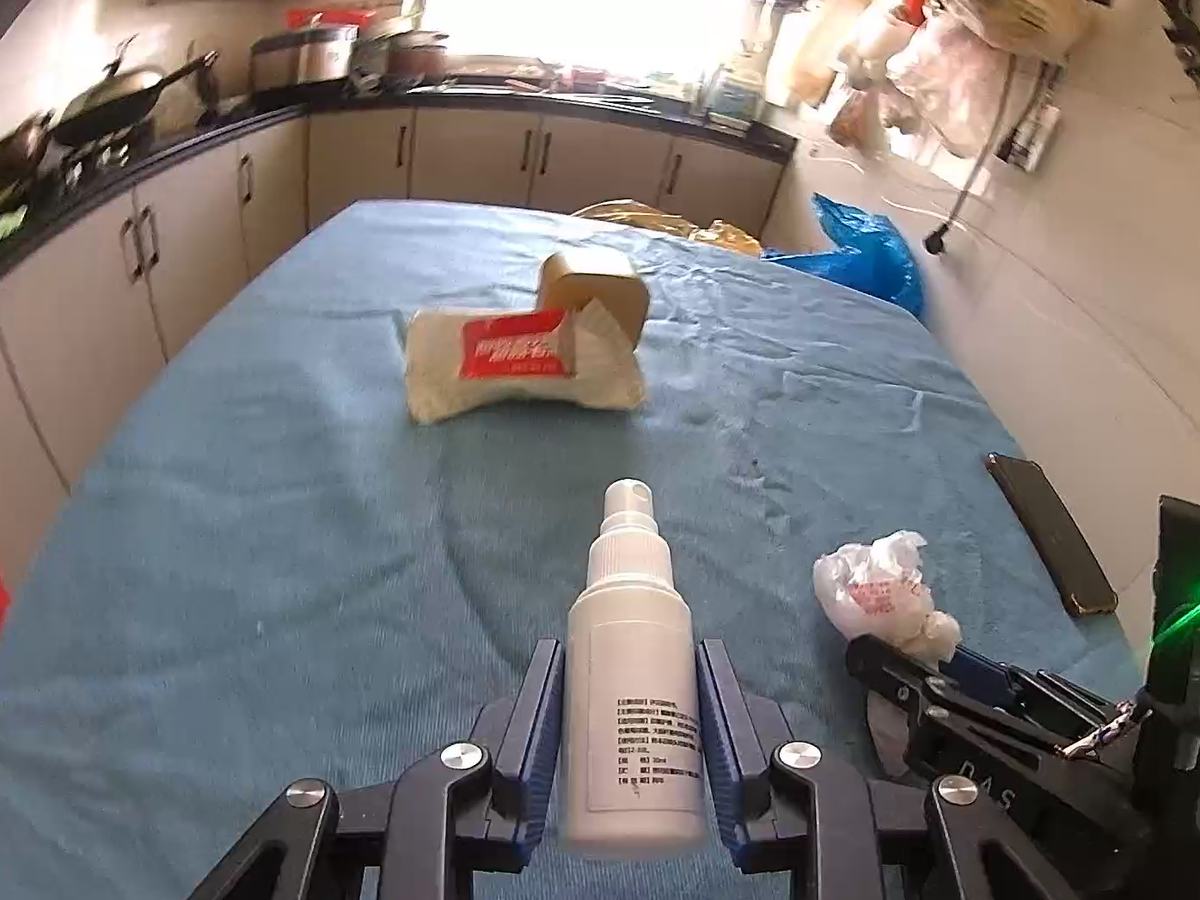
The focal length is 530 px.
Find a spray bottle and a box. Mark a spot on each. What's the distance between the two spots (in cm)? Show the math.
Spray bottle: at (634, 676), depth ≈ 10.0 cm
Box: at (604, 290), depth ≈ 27.7 cm
Offset across the image ≈ 15.9 cm
Depth offset = 27.7 - 10.0 = 17.7 cm
Total distance = √(offset across the image² + depth offset²) = √(15.9² + 17.7²) = 23.8 cm
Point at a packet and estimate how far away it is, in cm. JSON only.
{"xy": [514, 367], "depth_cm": 25.8}
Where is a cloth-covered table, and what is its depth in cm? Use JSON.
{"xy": [247, 547], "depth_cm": 17.5}
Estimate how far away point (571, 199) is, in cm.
130.0
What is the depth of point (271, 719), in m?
0.14
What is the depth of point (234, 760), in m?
0.12
